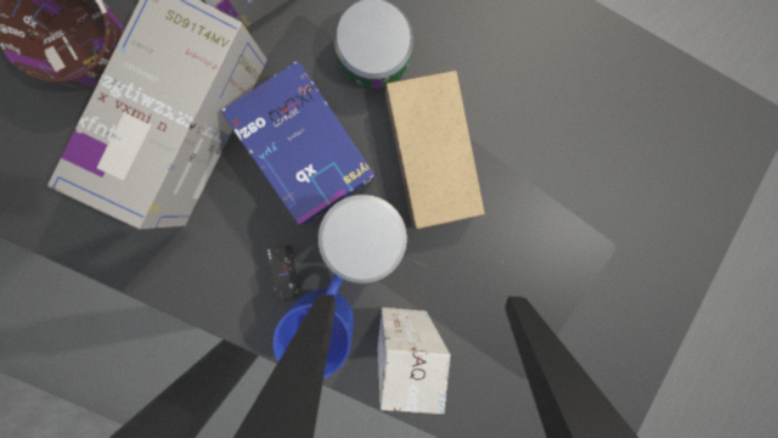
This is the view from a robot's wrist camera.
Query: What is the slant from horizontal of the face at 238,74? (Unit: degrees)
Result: 90 degrees.
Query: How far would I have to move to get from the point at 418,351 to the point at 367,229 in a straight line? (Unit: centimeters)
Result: 11.0 centimetres.
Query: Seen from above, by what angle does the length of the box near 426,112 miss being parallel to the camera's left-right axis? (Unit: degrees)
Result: 78 degrees.
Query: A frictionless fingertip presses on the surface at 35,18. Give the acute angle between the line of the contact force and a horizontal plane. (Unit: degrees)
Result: 11 degrees.
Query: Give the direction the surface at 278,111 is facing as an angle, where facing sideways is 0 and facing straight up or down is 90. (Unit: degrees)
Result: 90 degrees.
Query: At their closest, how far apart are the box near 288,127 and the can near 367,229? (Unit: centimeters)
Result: 0.7 centimetres.
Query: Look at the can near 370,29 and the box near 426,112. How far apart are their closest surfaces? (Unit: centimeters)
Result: 0.7 centimetres.
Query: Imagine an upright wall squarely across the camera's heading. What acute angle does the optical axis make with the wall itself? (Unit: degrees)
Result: 4 degrees.
